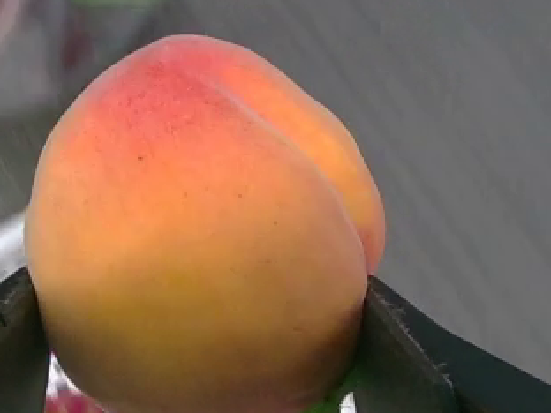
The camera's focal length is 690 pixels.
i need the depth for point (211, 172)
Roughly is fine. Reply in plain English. Roughly 112 mm.
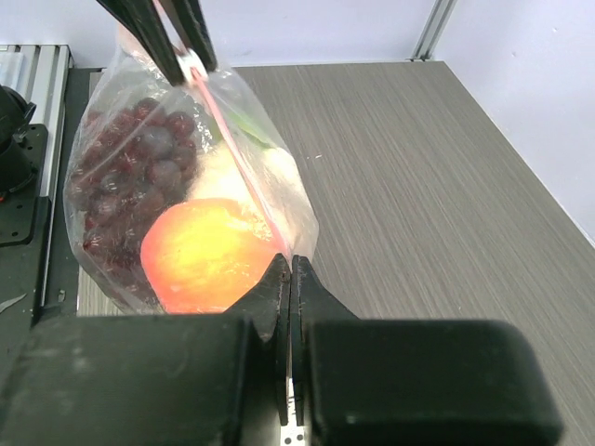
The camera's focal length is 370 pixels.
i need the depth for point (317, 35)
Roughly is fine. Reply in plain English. Roughly 747 mm.
